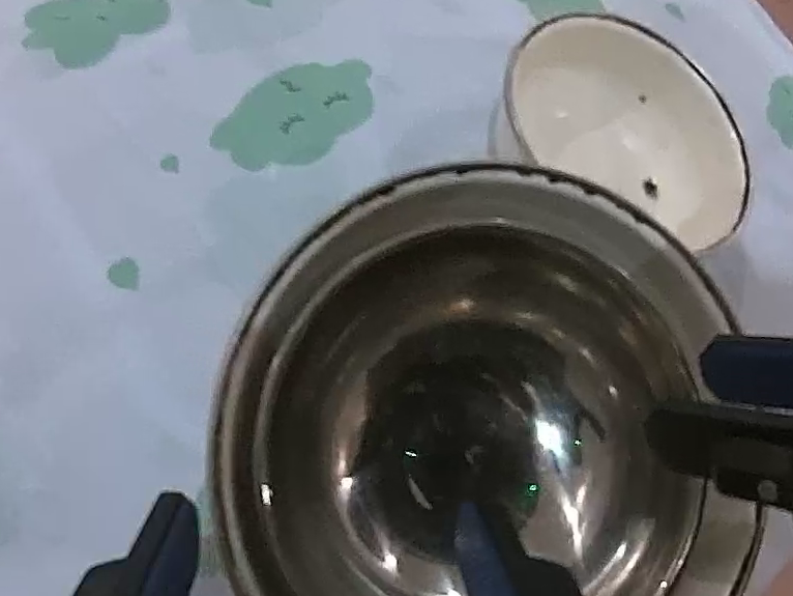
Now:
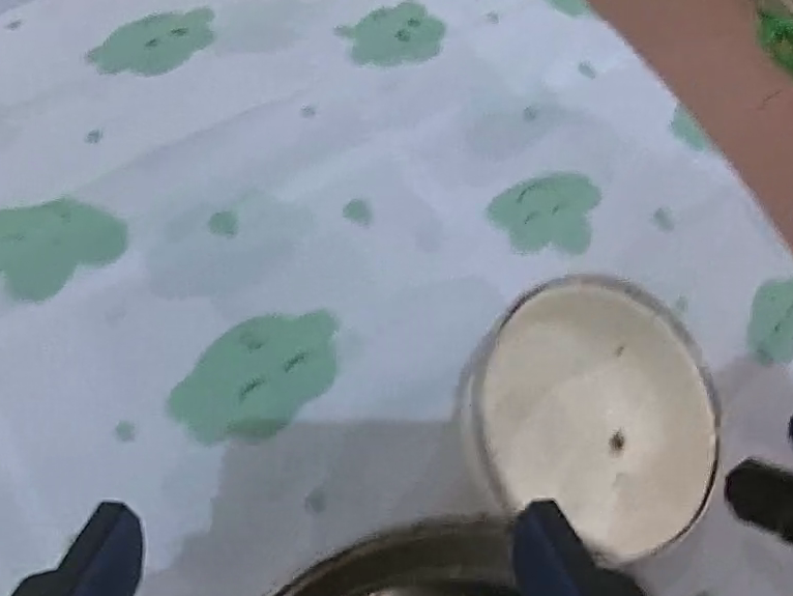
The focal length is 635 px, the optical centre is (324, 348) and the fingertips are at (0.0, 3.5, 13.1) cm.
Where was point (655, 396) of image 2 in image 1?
[681, 138]
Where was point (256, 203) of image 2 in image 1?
out of view
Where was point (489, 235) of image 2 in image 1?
[509, 5]
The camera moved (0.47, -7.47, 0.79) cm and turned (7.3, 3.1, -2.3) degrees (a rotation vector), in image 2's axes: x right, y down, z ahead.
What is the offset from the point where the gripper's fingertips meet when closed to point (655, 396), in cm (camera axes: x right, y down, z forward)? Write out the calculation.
Match in image 1: (681, 138)
Lens distortion: too large to triangulate
Depth ≈ 24.7 cm
Right of the camera ≈ 14.3 cm
Down from the camera ≈ 2.1 cm
Offset = (right, down, depth) - fingertips = (14.3, 2.1, 24.7) - (0.0, 3.5, 13.1) = (14.3, -1.4, 11.6) cm
Would the fingertips close on that exact spot? no
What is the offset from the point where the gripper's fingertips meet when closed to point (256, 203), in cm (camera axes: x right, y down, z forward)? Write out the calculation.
Match in image 1: out of view, so can't triangulate
Depth ≈ 26.7 cm
Right of the camera = (x - centre x) · depth / focal length = (256 - 324) · 26.7 / 635 = -2.9 cm
Down from the camera = (y - centre y) · depth / focal length = (203 - 348) · 26.7 / 635 = -6.1 cm
Offset = (right, down, depth) - fingertips = (-2.9, -6.1, 26.7) - (0.0, 3.5, 13.1) = (-2.9, -9.6, 13.6) cm
Would the fingertips close on that exact spot? no
